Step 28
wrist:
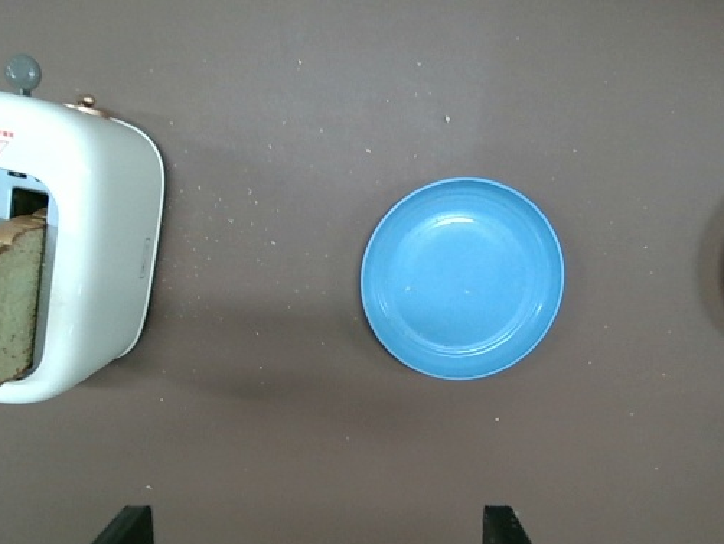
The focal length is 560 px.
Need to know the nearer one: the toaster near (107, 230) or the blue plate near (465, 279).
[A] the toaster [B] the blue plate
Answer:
A
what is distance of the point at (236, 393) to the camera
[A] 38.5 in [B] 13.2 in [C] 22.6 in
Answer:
C
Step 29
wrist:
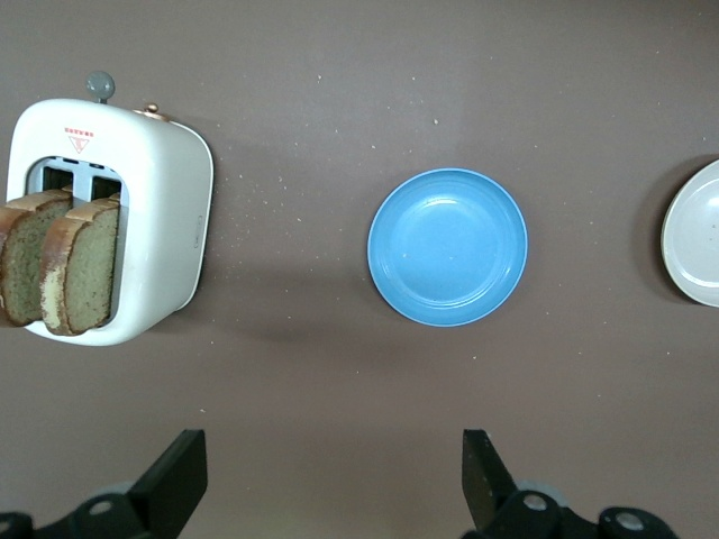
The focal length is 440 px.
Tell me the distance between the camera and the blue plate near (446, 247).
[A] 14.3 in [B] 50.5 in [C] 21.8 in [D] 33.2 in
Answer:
C
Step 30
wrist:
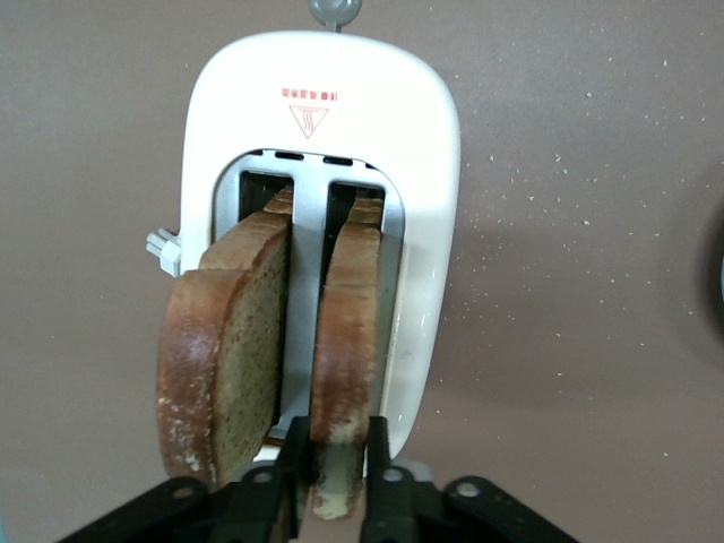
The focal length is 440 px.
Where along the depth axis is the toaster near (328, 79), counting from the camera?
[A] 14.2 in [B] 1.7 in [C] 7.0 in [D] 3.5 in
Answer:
C
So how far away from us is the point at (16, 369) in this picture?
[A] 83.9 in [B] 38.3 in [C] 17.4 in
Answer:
C
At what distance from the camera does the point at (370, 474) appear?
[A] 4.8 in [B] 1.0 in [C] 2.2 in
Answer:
A
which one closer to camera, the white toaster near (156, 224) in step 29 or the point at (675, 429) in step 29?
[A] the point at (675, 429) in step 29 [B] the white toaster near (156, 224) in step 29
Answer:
B
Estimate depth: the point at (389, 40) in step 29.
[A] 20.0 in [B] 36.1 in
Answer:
A
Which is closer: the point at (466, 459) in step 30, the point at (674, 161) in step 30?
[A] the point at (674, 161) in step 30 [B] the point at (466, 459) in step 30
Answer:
A
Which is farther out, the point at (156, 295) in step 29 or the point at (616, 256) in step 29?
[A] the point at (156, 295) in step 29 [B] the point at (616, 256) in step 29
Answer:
B
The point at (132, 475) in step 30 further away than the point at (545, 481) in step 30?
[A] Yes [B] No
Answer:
A
